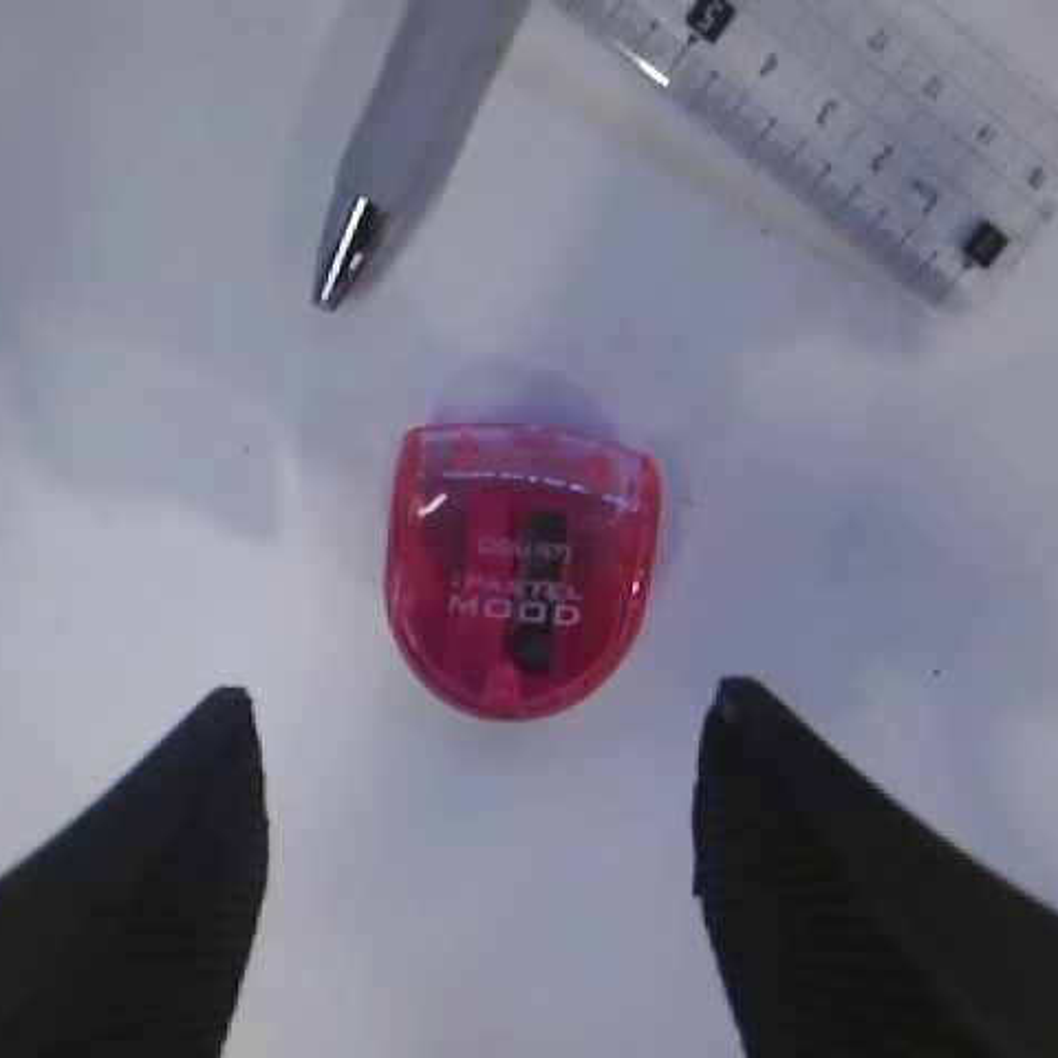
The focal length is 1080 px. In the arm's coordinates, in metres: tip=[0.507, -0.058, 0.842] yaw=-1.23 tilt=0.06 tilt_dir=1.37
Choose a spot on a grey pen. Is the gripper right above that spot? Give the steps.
Grey pen: pixel (450, 42)
Where the gripper would land: (479, 600)
Offset right in the picture ≈ -0.004 m
Offset up in the picture ≈ 0.069 m
Picture right, in the arm's axes = (cos(yaw), sin(yaw)) = (cos(-1.23), sin(-1.23)) = (0.334, -0.942)
Picture up, in the arm's axes = (-sin(yaw), cos(yaw)) = (0.942, 0.334)
Move = offset right * picture right + offset up * picture up = -0.004 * (0.334, -0.942) + 0.069 * (0.942, 0.334) = (0.064, 0.027) m
New position = tip + move = (0.507, -0.058) + (0.064, 0.027) = (0.571, -0.031) m
Distance to move = sqrt(0.064^2 + 0.027^2) = 0.069 m
Lined up (within 0.02 m)? 0.069 >= 0.02, so no
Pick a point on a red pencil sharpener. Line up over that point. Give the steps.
Red pencil sharpener: pixel (525, 527)
Where the gripper would land: (479, 600)
Offset right in the picture ≈ 0.007 m
Offset up in the picture ≈ 0.009 m
Picture right, in the arm's axes = (cos(yaw), sin(yaw)) = (cos(-1.23), sin(-1.23)) = (0.334, -0.942)
Picture up, in the arm's axes = (-sin(yaw), cos(yaw)) = (0.942, 0.334)
Move = offset right * picture right + offset up * picture up = 0.007 * (0.334, -0.942) + 0.009 * (0.942, 0.334) = (0.011, -0.004) m
New position = tip + move = (0.507, -0.058) + (0.011, -0.004) = (0.518, -0.062) m
Distance to move = sqrt(0.011^2 + (-0.004)^2) = 0.012 m
Lined up before moving (within 0.02 m)? 0.012 < 0.02, so yes
